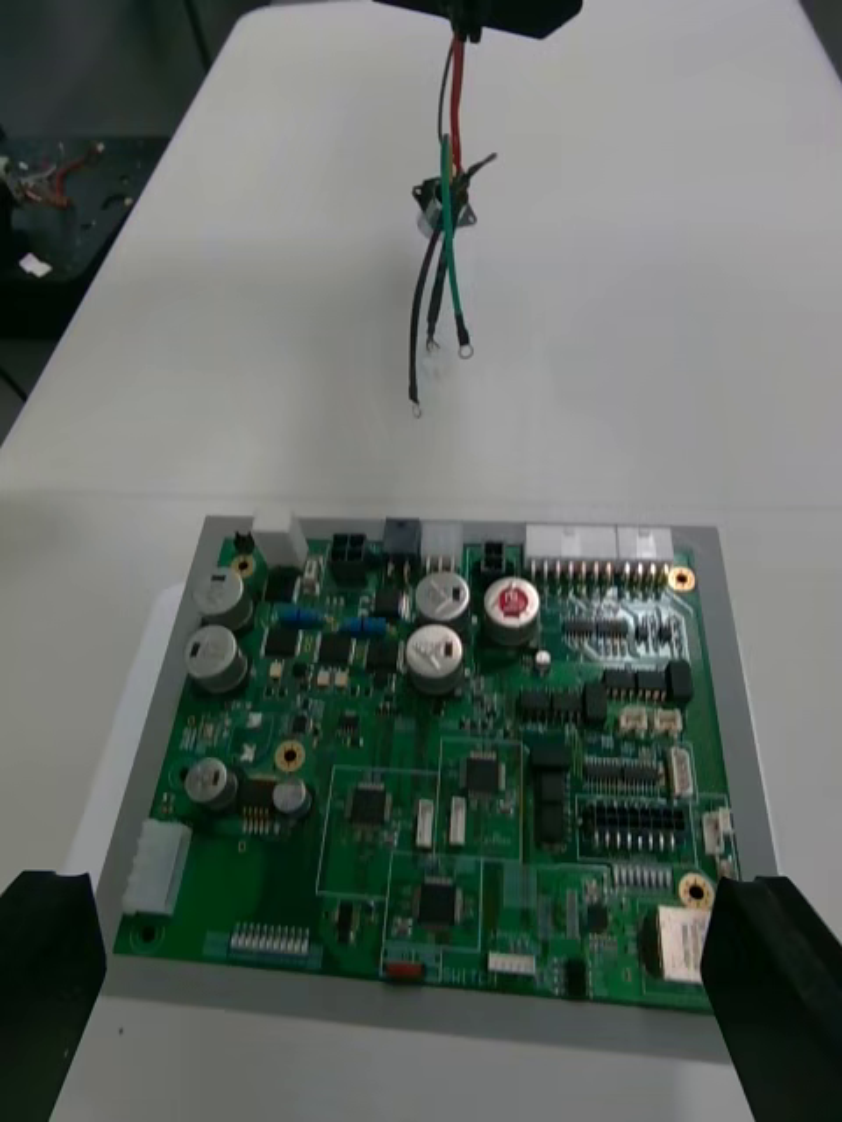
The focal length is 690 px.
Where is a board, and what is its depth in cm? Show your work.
Position in the image: (586, 796)
Edges: (172, 732), (727, 786)
Size in pixels = sqrt((727 - 172)^2 + (786 - 732)^2) = 558 px
Real size: about 17.0 cm
Distance = focal length * real size / size in pixels = 690 * 17.0 / 558 = 21.0 cm
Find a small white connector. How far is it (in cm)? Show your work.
Position in the image: (156, 873)
Edges: (133, 863), (181, 875)
Size in pixels = sqrt((181 - 133)^2 + (875 - 863)^2) = 49 px
Real size: about 1.4 cm
Distance = focal length * real size / size in pixels = 690 * 1.4 / 49 = 19.7 cm
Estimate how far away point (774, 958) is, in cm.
8.2
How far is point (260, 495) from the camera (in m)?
0.460
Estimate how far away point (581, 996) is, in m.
0.174
